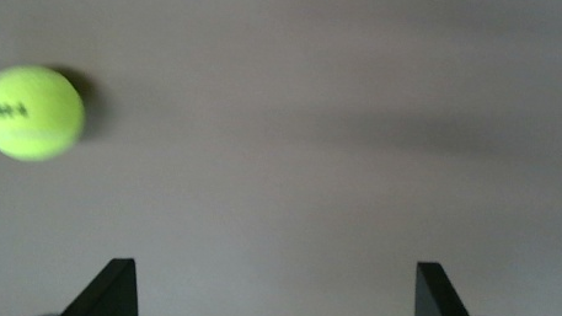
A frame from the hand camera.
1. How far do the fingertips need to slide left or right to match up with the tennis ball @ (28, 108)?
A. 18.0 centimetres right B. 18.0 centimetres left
B
